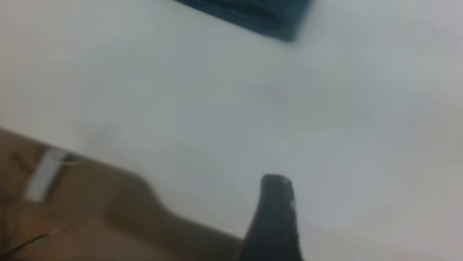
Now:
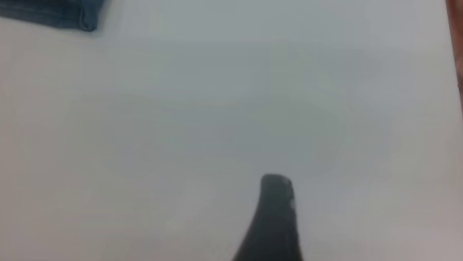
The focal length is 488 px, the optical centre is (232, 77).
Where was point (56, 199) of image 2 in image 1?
[244, 177]
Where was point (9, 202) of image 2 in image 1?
[208, 171]
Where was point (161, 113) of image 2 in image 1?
[339, 126]
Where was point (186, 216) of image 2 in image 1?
[347, 220]
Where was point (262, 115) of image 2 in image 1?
[433, 147]
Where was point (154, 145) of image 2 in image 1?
[329, 152]
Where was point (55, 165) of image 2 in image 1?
[246, 150]
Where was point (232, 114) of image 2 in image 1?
[404, 140]
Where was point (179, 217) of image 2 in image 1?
[342, 219]
